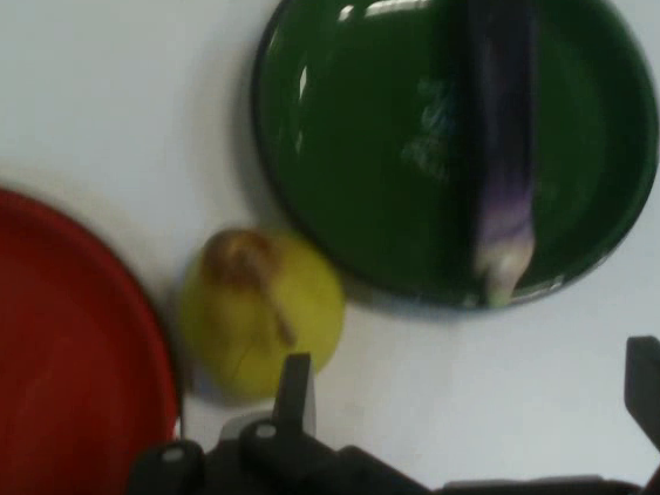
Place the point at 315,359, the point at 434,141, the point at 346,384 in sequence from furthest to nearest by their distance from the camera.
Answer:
1. the point at 434,141
2. the point at 346,384
3. the point at 315,359

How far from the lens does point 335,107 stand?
0.402 meters

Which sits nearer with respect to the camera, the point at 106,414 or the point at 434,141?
the point at 106,414

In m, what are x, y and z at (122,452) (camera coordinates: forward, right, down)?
(0.334, -0.097, 0.095)

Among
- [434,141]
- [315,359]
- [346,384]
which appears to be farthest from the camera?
[434,141]

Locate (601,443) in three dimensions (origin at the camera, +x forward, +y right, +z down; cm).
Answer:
(36.4, 13.9, 10.0)

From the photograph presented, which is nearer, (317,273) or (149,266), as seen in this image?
(317,273)

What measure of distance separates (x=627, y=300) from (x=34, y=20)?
36.4 cm

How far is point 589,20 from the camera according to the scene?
41.7cm

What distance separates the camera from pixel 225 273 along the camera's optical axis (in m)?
0.286

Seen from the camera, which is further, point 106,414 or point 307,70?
point 307,70

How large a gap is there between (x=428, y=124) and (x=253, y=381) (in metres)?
0.186

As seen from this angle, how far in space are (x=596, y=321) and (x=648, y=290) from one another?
0.037 metres

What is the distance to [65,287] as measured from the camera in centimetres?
34.9

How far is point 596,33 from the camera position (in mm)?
416

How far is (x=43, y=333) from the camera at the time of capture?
0.347 m

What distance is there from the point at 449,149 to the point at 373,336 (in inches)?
4.61

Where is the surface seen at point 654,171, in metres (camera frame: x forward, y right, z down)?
(0.385, 0.175, -0.041)

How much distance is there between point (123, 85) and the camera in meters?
0.396

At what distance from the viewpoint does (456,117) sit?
41.0 centimetres

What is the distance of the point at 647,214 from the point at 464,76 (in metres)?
0.131

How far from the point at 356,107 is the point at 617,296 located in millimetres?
178

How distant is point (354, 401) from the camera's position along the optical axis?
357 mm
